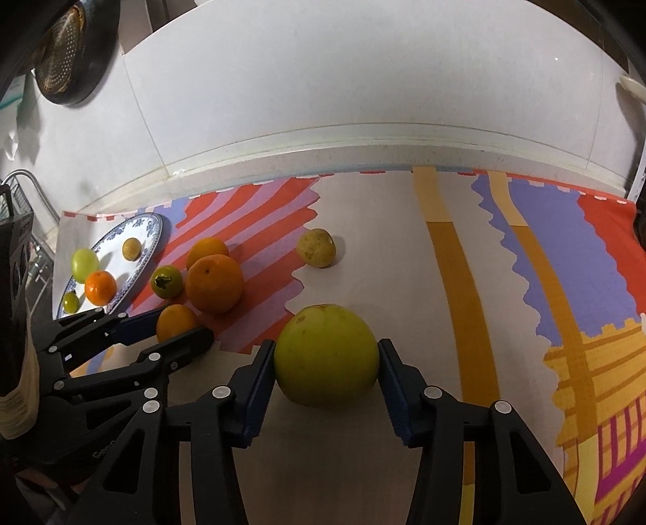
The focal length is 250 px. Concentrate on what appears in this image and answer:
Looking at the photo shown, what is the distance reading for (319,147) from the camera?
234 mm

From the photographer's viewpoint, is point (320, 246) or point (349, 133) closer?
point (320, 246)

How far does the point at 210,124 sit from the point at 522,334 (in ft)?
1.162

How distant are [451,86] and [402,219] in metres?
0.155

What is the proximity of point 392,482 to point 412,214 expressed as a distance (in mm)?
202

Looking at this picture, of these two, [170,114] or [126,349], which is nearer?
[126,349]

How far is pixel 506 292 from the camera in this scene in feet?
0.474

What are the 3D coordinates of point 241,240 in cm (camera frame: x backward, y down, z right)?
(-22.1, -3.5, -8.0)

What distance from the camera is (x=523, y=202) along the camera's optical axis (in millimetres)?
197

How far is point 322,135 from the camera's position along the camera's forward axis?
23.2cm

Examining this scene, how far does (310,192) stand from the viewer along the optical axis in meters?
0.248

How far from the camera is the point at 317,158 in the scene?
0.242 m

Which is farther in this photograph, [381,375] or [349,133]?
[349,133]

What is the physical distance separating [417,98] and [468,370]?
241 mm

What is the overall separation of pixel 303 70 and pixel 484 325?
0.872 ft

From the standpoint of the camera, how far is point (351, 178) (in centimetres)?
24.3

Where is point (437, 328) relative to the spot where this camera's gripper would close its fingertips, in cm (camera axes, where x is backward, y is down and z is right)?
(-1.0, -0.5, 6.6)

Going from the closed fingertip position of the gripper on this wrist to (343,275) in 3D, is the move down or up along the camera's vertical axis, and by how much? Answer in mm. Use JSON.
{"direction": "up", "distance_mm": 38}

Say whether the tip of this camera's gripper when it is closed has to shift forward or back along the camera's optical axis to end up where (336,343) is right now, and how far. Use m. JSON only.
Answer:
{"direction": "back", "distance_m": 0.034}

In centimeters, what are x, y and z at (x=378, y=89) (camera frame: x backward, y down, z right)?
(-18.7, -18.4, 5.1)

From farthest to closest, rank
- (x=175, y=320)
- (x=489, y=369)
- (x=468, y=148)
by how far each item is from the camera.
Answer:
(x=468, y=148) → (x=175, y=320) → (x=489, y=369)

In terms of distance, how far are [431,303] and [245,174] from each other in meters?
0.240

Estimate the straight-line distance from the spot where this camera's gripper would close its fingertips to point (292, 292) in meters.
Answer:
0.057

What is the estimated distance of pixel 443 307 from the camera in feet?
0.487

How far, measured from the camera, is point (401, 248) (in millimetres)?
185

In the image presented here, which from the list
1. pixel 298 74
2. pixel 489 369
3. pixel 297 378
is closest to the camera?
pixel 297 378

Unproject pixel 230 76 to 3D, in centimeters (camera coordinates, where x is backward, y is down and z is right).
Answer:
(-18.0, -20.9, -9.9)
